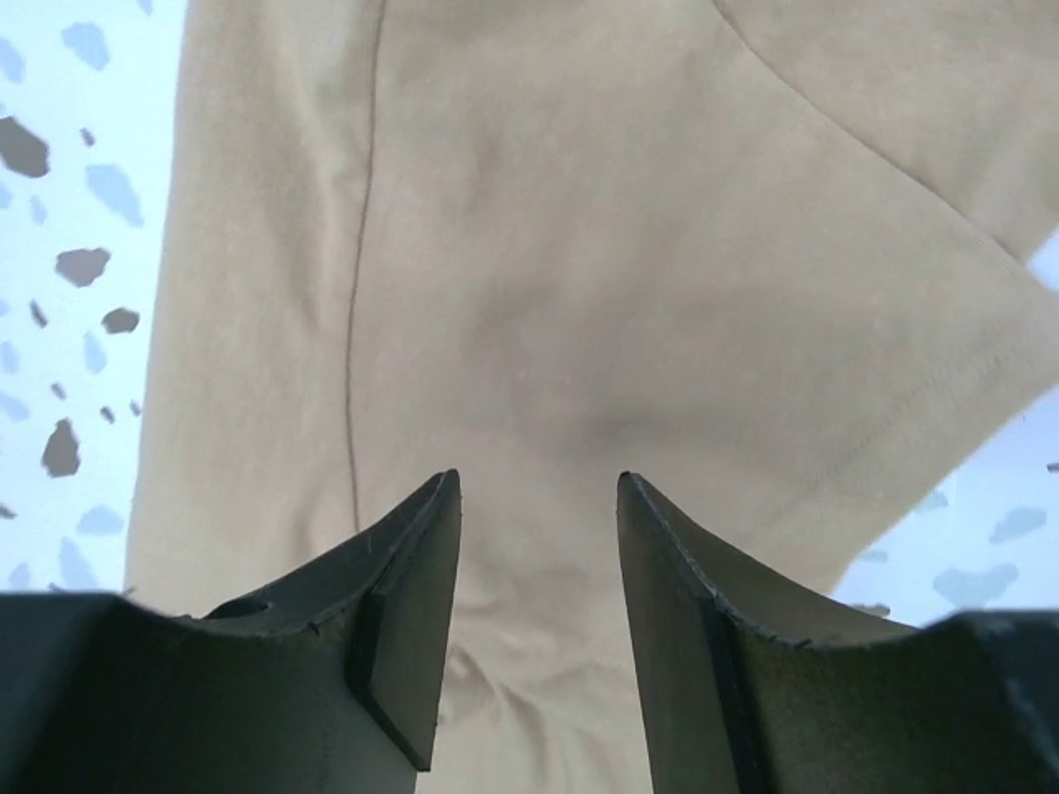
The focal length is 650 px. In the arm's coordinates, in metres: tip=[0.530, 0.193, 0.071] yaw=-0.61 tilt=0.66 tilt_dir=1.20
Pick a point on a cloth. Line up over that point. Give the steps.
Cloth: at (546, 247)
Where the gripper would land: (567, 429)
Gap right in the picture ≈ -0.006 m
Gap up in the picture ≈ 0.053 m
Picture right, in the arm's axes = (cos(yaw), sin(yaw)) = (cos(-0.61), sin(-0.61)) = (0.820, -0.573)
Picture up, in the arm's axes = (-sin(yaw), cos(yaw)) = (0.573, 0.820)
Move = gap right × picture right + gap up × picture up = -0.006 × (0.820, -0.573) + 0.053 × (0.573, 0.820) = (0.025, 0.047) m
Goal = tip + move = (0.530, 0.193) + (0.025, 0.047) = (0.555, 0.240) m
Length of the move = √(0.025² + 0.047²) = 0.053 m
Lined up before the move (within 0.02 m)? 0.053 ≥ 0.02, so no
